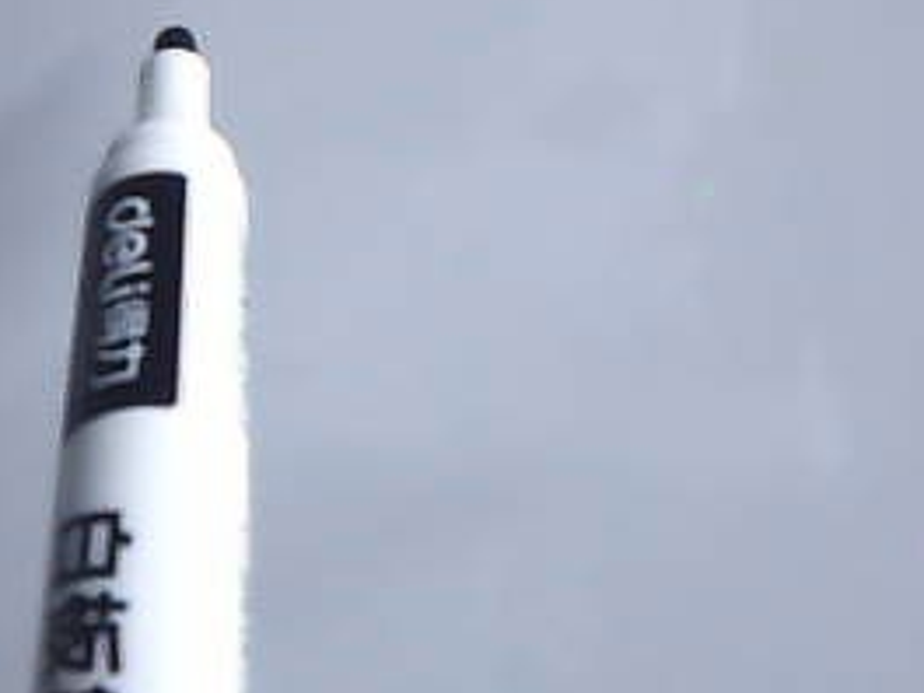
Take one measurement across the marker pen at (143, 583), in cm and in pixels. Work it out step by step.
Actual size ≈ 1.4 cm
Edge pixels: (49, 572), (247, 595)
Apparent size = √((247 - 49)² + (595 - 572)²) = 199 px
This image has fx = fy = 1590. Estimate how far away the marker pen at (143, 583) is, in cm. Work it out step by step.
Depth = focal length · actual size / apparent size = 1590 · 1.4 / 199 = 11.2 cm
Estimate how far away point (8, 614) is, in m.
0.270
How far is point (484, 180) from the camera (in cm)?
21.8
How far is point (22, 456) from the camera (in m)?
0.252
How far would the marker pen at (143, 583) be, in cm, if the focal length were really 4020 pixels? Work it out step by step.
Depth = focal length · actual size / apparent size = 4020 · 1.4 / 199 = 28.3 cm
